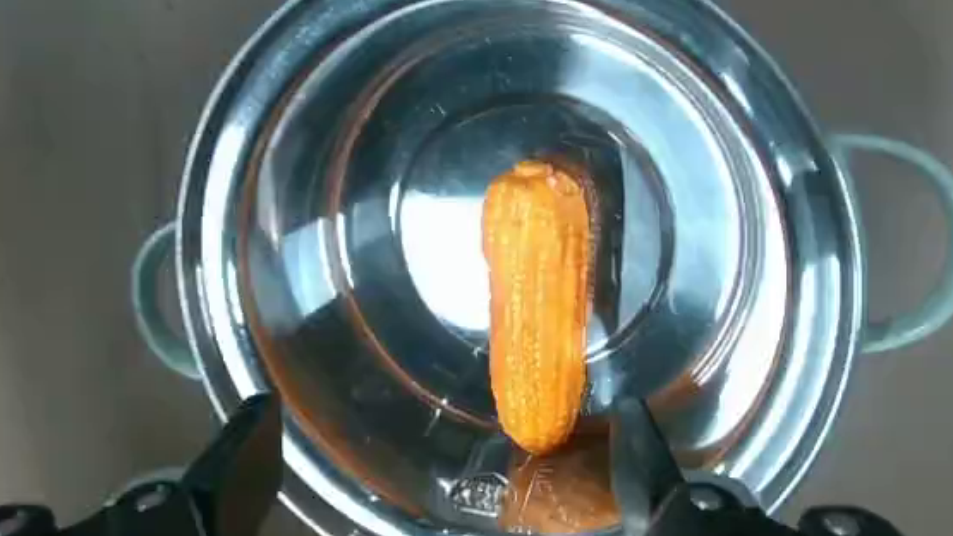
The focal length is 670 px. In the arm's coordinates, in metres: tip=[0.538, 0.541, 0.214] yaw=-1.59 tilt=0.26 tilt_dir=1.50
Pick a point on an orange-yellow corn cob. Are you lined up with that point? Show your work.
Orange-yellow corn cob: at (540, 304)
Going straight down, the gripper lands at: (542, 282)
Gap right in the image: about -0.002 m
Gap up in the image: about -0.009 m
Image right, in the arm's axes = (cos(yaw), sin(yaw)) = (cos(-1.59), sin(-1.59)) = (-0.019, -1.000)
Image up, in the arm's axes = (-sin(yaw), cos(yaw)) = (1.000, -0.019)
Move = gap right * image right + gap up * image up = -0.002 * (-0.019, -1.000) + (-0.009) * (1.000, -0.019) = (-0.009, 0.002) m
Goal = tip + move = (0.538, 0.541) + (-0.009, 0.002) = (0.529, 0.543) m
Distance to move = sqrt((-0.009)^2 + 0.002^2) = 0.009 m
Lined up (within 0.02 m)? 0.009 < 0.02, so yes
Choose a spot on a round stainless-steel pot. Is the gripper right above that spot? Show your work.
Round stainless-steel pot: at (210, 213)
Going straight down, the gripper lands at: (542, 282)
Gap right in the image: about -0.121 m
Gap up in the image: about 0.032 m
Image right, in the arm's axes = (cos(yaw), sin(yaw)) = (cos(-1.59), sin(-1.59)) = (-0.019, -1.000)
Image up, in the arm's axes = (-sin(yaw), cos(yaw)) = (1.000, -0.019)
Move = gap right * image right + gap up * image up = -0.121 * (-0.019, -1.000) + 0.032 * (1.000, -0.019) = (0.034, 0.120) m
Goal = tip + move = (0.538, 0.541) + (0.034, 0.120) = (0.572, 0.661) m
Distance to move = sqrt(0.034^2 + 0.120^2) = 0.125 m
Lined up (within 0.02 m)? 0.125 >= 0.02, so no
